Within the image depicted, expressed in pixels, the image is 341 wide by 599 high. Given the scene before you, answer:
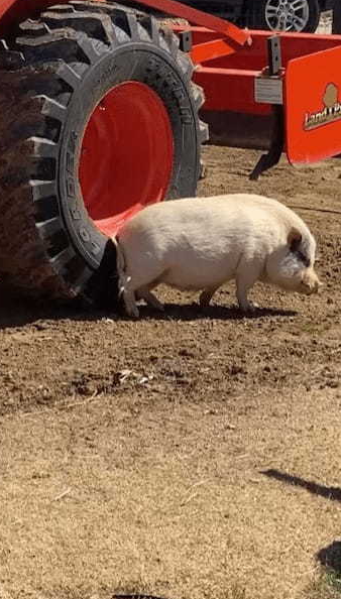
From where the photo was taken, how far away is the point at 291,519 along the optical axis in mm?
3538

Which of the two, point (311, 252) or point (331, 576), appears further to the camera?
point (311, 252)

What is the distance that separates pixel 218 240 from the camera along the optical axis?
5.18 meters

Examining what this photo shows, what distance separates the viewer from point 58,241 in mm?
5157

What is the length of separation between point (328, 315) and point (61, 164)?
1.18 metres

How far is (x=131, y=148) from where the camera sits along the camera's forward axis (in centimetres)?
588

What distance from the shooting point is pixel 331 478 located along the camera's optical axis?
3809 millimetres

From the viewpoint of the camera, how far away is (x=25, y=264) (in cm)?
515

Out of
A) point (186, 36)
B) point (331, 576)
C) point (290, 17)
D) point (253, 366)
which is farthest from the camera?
point (290, 17)

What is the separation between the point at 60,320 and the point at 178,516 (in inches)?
72.5

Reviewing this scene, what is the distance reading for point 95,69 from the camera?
521cm

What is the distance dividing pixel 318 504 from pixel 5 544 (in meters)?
0.81

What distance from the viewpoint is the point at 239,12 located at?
485 inches

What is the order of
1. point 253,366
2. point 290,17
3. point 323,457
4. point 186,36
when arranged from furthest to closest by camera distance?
1. point 290,17
2. point 186,36
3. point 253,366
4. point 323,457

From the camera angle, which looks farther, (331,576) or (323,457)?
(323,457)

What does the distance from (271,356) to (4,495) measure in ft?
4.83

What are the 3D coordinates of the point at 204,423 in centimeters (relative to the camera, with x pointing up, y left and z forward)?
(-37, -10, 427)

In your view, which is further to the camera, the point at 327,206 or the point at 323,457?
the point at 327,206

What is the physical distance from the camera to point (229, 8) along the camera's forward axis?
1239 centimetres

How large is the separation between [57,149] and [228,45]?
2.24m

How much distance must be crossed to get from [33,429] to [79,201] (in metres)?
1.26

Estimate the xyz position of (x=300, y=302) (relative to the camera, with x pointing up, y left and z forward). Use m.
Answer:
(-0.01, -0.52, 5.59)

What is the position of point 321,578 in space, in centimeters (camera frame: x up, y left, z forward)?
(-64, -35, 325)
